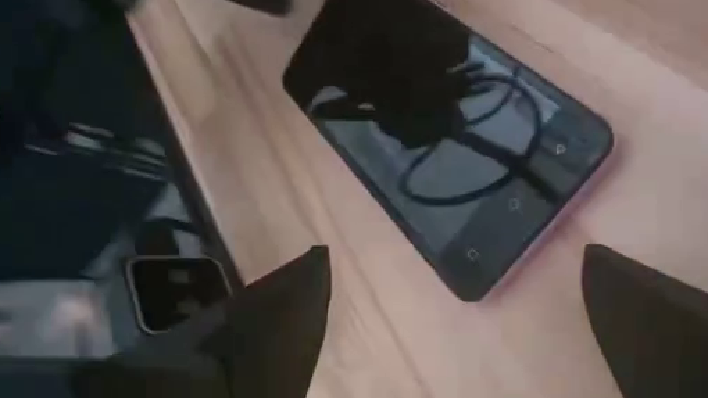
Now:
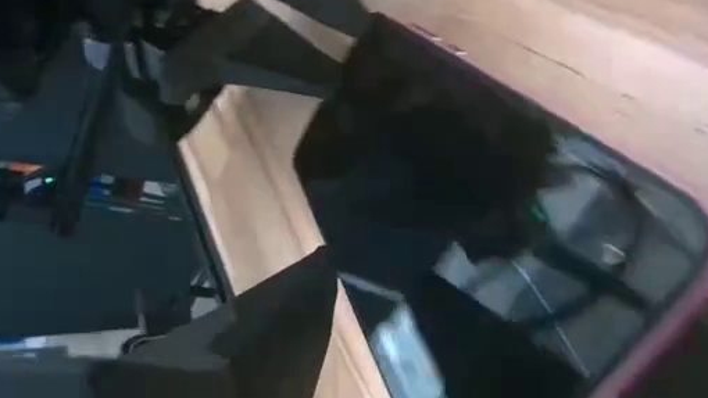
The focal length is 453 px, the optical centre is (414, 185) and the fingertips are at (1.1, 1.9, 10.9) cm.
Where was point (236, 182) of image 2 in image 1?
[224, 127]
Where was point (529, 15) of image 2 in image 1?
[523, 4]
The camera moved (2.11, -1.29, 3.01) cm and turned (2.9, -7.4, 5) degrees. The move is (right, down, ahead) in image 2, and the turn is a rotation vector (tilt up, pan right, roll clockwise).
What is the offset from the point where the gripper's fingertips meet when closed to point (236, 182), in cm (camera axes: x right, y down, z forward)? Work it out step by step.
Match in image 1: (224, 127)
Lens distortion: small
With the camera's turn undone = (224, 127) rotated by (-2.9, 7.4, -5) degrees = (287, 166)
Disparity in x = 287 - 236 = 51 px
Pixels from centre = 287 - 414 = -127 px
Depth = (focal length * move right - pixels from centre * move ahead) / disparity = (453 * 2.11 - (-127) * 3.01) / 51 = (955.83 - (-382.27)) / 51 = 1338.1 / 51 = 26.2 cm
Right of the camera = (x - centre x) * depth / focal length = (236 - 414) * 26.2 / 453 = -10.3 cm
Down from the camera = (y - centre y) * depth / focal length = (182 - 185) * 26.2 / 453 = -0.2 cm
Offset = (right, down, depth) - fingertips = (-10.3, -0.2, 26.2) - (1.1, 1.9, 10.9) = (-11.4, -2.1, 15.3) cm
If I closed now, would that point be between the fingertips? no
